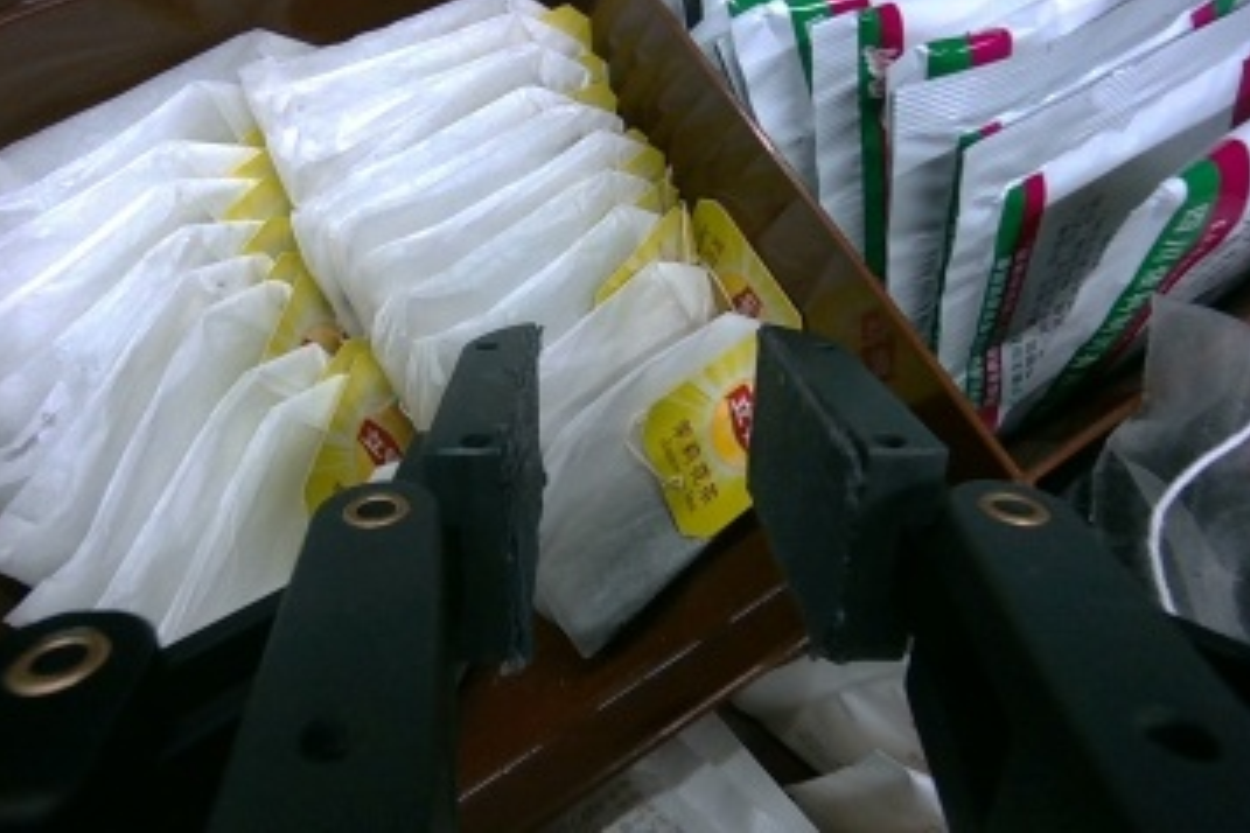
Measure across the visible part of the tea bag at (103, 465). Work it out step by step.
Actual size ≈ 5.1 cm
Edge pixels: (10, 575), (257, 285)
Size in the image = √((257 − 10)² + (575 − 285)²) = 381 px
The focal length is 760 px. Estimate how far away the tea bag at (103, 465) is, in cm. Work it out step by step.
Distance = focal length × actual size / size in the image = 760 × 5.1 / 381 = 10.2 cm
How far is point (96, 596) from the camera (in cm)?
9.9
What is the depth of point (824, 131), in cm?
12.1
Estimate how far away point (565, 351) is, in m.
0.119
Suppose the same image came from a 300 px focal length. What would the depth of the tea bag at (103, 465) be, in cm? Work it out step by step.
Distance = focal length × actual size / size in the image = 300 × 5.1 / 381 = 4.0 cm
